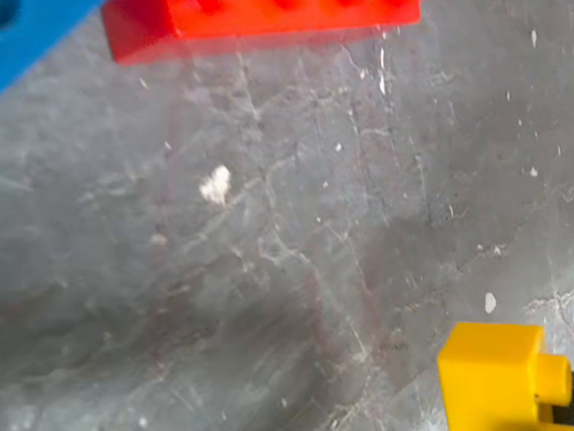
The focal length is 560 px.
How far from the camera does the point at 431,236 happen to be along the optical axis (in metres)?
0.15

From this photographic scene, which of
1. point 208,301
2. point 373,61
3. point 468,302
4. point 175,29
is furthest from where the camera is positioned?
point 468,302

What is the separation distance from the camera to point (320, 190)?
12.6 cm

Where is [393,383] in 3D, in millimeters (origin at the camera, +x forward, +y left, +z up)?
(142, -28, -41)

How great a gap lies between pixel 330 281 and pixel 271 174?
2.8 centimetres

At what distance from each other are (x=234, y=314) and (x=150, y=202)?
0.03 metres

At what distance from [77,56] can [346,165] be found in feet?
0.21

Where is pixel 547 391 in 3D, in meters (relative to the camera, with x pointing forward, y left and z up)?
(0.101, -0.050, -0.031)

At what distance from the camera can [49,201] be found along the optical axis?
3.44 inches

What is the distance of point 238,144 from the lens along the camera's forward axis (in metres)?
0.11

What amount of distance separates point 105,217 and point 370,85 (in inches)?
2.95

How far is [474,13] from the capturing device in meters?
0.17

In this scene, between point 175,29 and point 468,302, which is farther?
point 468,302

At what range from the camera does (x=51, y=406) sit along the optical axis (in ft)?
0.28

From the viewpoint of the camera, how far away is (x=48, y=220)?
87mm

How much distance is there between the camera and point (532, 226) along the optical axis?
0.20 metres

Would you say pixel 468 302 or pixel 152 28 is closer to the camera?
pixel 152 28

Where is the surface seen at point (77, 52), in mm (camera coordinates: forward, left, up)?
(91, 32, 23)

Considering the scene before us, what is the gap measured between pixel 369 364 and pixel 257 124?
0.06m

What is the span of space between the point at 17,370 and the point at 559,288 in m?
0.20

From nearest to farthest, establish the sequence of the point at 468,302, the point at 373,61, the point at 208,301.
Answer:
the point at 208,301
the point at 373,61
the point at 468,302

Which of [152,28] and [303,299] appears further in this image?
[303,299]

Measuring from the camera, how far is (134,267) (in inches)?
3.77
